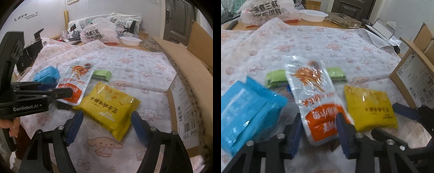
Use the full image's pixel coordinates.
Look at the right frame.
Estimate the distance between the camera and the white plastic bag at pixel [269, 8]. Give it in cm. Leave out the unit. 25
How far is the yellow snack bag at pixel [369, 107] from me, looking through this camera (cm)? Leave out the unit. 15
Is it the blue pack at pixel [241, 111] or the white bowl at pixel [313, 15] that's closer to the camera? blue pack
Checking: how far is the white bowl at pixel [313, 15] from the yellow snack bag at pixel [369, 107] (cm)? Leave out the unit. 42
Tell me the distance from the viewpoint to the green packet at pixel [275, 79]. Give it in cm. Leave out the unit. 15
